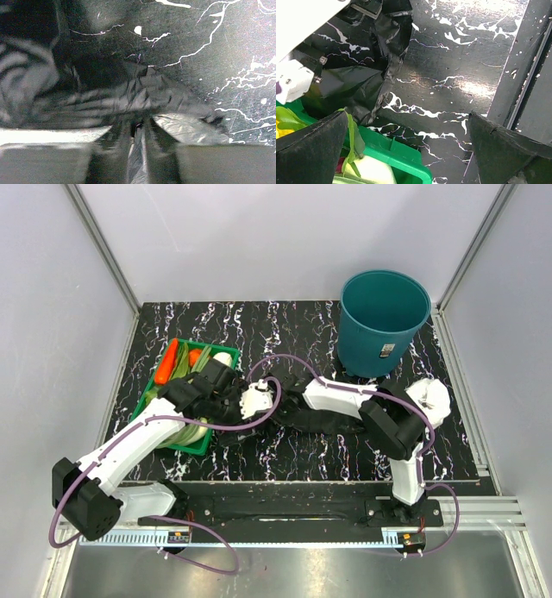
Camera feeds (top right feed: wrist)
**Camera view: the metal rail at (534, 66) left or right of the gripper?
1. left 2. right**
2.

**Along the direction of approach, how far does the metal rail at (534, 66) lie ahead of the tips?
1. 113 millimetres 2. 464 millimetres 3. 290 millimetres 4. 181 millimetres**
1.

